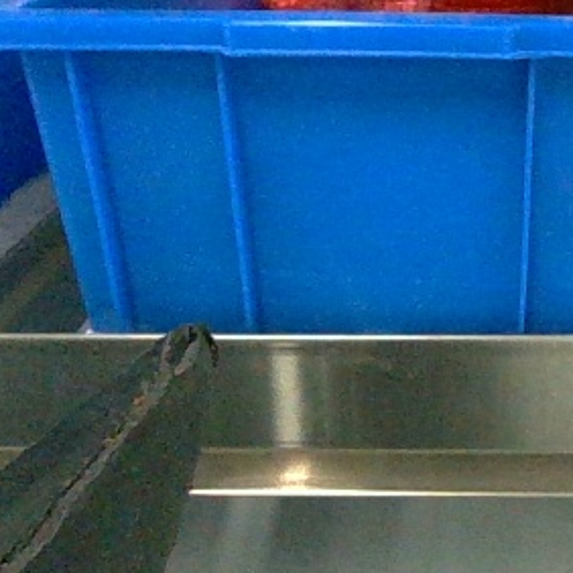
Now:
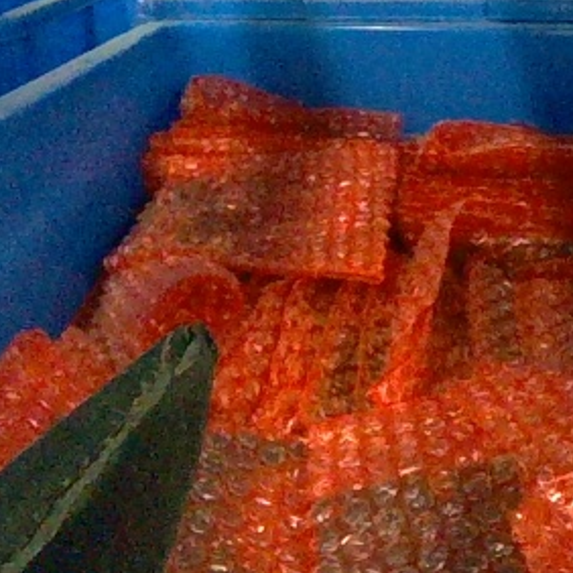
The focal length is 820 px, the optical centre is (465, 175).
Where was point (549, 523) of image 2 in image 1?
hidden
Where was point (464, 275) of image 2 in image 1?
hidden
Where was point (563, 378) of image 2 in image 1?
hidden
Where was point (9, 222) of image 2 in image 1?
[206, 0]
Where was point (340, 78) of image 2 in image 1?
out of view
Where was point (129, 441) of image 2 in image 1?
on the gripper
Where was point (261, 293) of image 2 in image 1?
hidden
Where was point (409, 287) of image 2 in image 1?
hidden
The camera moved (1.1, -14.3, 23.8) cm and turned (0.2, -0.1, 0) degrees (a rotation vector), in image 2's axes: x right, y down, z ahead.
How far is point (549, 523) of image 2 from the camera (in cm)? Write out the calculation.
In image 1: hidden, so can't triangulate
Estimated depth ~ 23.5 cm
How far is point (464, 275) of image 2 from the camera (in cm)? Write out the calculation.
In image 1: hidden, so can't triangulate
Estimated depth ~ 40.3 cm
